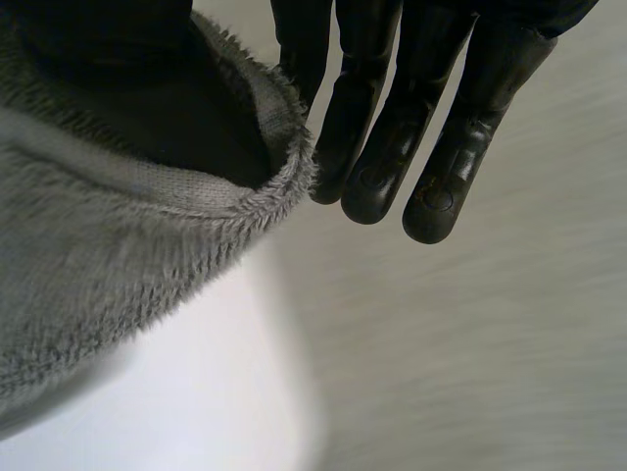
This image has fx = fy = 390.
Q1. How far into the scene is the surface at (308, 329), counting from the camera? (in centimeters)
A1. about 65.1 centimeters

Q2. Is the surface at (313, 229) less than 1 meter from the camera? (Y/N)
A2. Y

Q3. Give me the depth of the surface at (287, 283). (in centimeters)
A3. about 64.2 centimeters

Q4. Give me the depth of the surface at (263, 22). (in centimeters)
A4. about 64.3 centimeters

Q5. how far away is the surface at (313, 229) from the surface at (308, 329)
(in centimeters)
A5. about 17.1 centimeters

